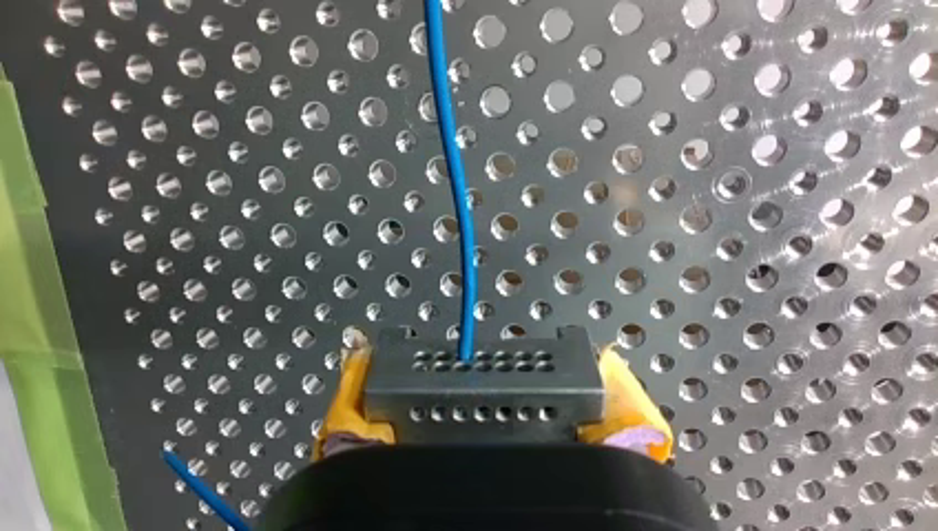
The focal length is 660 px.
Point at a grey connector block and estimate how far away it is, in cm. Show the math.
Pixel: (512, 397)
Endpoints: (365, 388), (600, 385)
Size in the image = sqrt((600 - 365)**2 + (388 - 385)**2) = 235 px
Actual size ~ 4.0 cm
Depth = focal length * actual size / size in the image = 660 * 4.0 / 235 = 11.2 cm
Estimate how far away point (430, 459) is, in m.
0.08
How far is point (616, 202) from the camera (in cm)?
21.2
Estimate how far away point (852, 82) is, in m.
0.19
